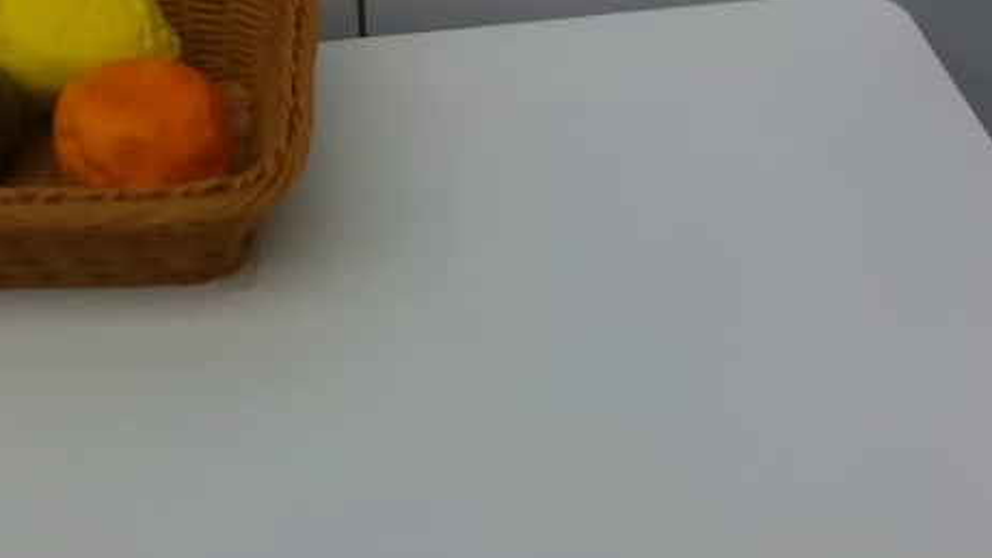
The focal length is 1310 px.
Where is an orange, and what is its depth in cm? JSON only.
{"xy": [139, 124], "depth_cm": 52.1}
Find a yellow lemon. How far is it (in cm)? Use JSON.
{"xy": [63, 20], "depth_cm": 57.3}
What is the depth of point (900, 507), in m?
0.458
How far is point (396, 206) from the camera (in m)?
0.576
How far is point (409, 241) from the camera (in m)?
0.561
